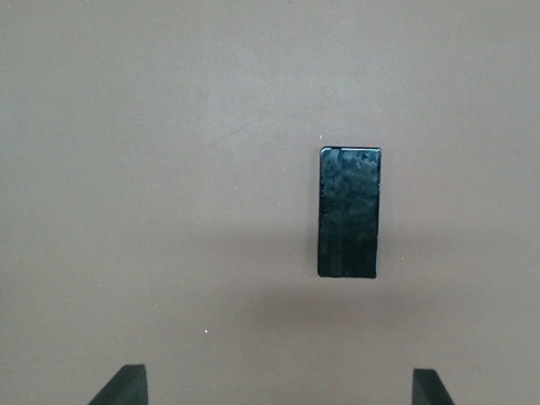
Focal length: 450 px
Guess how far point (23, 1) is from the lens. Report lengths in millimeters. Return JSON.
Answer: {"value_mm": 542}
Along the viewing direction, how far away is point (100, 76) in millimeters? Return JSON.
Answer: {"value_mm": 543}
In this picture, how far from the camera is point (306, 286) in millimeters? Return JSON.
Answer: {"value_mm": 549}
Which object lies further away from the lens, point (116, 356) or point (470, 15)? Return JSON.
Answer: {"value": "point (116, 356)"}
